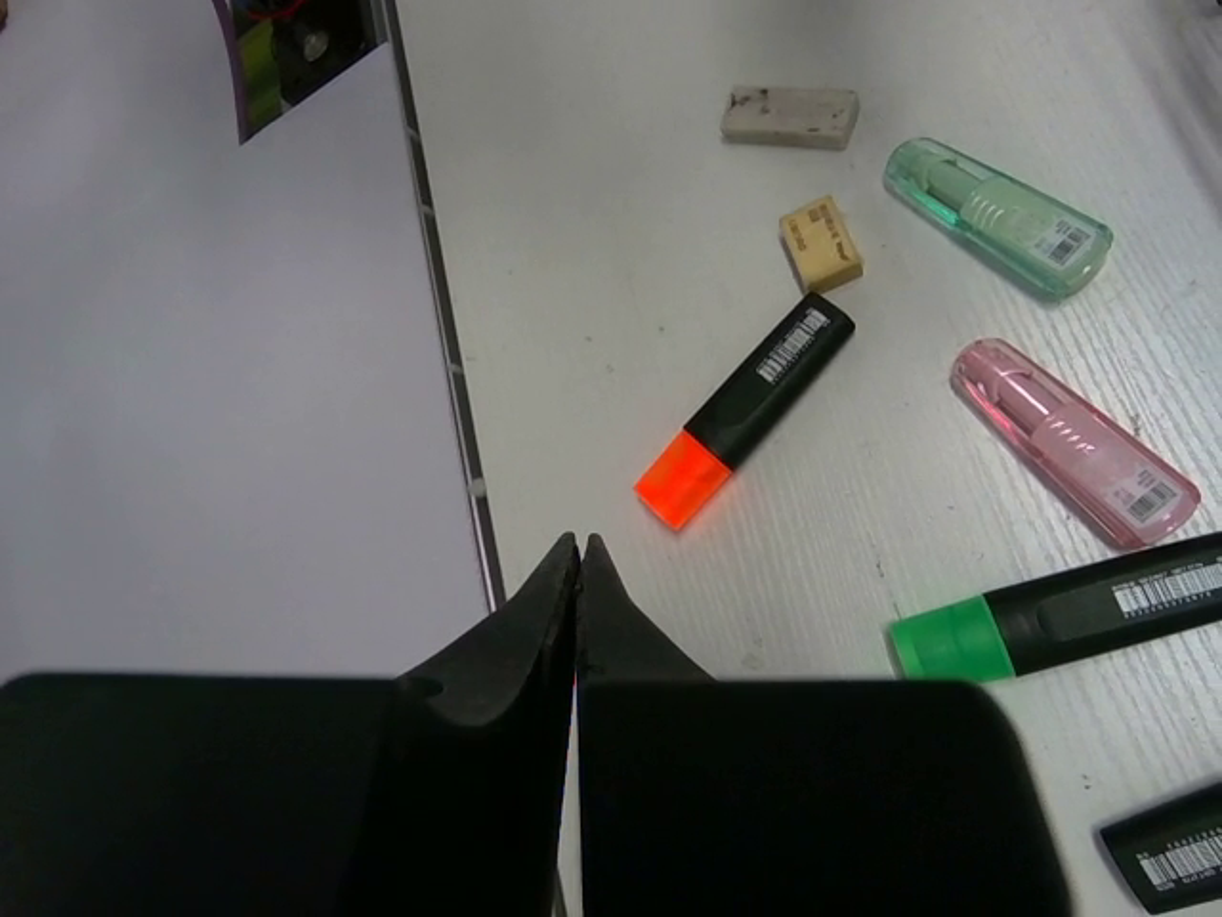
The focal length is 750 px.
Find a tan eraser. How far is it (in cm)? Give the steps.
Pixel: (816, 239)
Endpoints: (802, 209), (837, 285)
Span in the image = √((837 - 802)² + (285 - 209)²) = 84 px
Real span ≈ 3.4 cm
Distance from the camera = focal length · real span / span in the image = 750 · 3.4 / 84 = 30.4 cm
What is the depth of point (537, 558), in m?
0.33
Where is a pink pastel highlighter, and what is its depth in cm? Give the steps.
Pixel: (1110, 476)
Endpoints: (973, 342), (1171, 530)
Span in the image = √((1171 - 973)² + (530 - 342)²) = 273 px
Real span ≈ 8.4 cm
Distance from the camera = focal length · real span / span in the image = 750 · 8.4 / 273 = 23.1 cm
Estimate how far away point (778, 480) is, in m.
0.29
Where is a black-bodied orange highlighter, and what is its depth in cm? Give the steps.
Pixel: (753, 400)
Endpoints: (656, 512), (832, 306)
Span in the image = √((832 - 656)² + (512 - 306)²) = 271 px
Real span ≈ 10.3 cm
Distance from the camera = focal length · real span / span in the image = 750 · 10.3 / 271 = 28.5 cm
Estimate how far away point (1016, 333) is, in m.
0.26
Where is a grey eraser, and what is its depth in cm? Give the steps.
Pixel: (816, 119)
Endpoints: (724, 115), (856, 119)
Span in the image = √((856 - 724)² + (119 - 115)²) = 132 px
Real span ≈ 5.6 cm
Distance from the camera = focal length · real span / span in the image = 750 · 5.6 / 132 = 31.8 cm
